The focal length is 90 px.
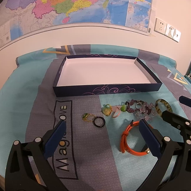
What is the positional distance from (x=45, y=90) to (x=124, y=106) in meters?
0.20

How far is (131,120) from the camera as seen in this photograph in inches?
6.66

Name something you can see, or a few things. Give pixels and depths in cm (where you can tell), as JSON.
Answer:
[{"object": "green stone", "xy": [85, 116], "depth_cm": 17.0}, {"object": "black ring", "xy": [99, 121]}, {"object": "counter", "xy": [118, 115], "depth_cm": 17.6}, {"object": "orange wristband", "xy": [128, 139], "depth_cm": 14.1}, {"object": "shallow dark-blue box", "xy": [108, 89], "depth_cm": 20.6}]

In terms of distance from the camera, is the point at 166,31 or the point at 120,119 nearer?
the point at 120,119

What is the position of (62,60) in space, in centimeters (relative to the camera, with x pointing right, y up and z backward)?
(-14.3, 14.9, -34.4)

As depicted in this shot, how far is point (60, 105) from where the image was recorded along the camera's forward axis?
0.619ft

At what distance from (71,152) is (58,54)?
1.363ft

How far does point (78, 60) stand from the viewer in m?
0.32

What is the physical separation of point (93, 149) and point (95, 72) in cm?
22.3

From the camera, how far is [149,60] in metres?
0.43

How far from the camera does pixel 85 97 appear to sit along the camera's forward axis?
0.683 feet

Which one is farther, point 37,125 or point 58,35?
point 58,35

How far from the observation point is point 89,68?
29.5 centimetres

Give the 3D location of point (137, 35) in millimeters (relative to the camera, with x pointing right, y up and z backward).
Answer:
(214, 314, -355)

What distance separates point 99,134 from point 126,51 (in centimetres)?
41.6

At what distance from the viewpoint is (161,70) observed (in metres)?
0.34

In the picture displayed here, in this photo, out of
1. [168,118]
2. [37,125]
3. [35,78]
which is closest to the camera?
[168,118]

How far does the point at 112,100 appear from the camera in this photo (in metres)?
0.21
